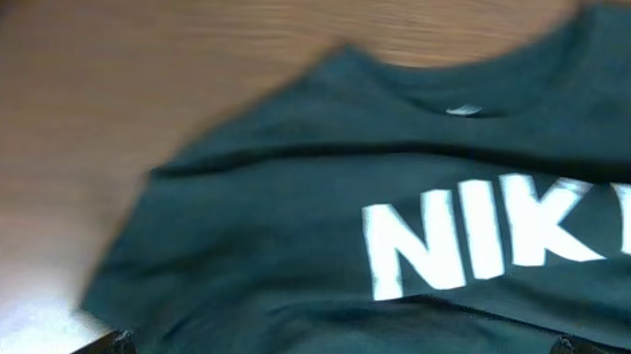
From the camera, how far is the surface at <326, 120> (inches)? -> I'd say 15.2 inches.
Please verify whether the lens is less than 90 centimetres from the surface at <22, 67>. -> Yes
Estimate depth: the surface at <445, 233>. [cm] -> 35.8 centimetres.
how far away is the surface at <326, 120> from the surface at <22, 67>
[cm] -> About 32.5 centimetres apart.
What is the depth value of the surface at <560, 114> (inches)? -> The surface at <560, 114> sits about 13.5 inches away.
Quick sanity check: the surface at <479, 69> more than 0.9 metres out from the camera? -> No
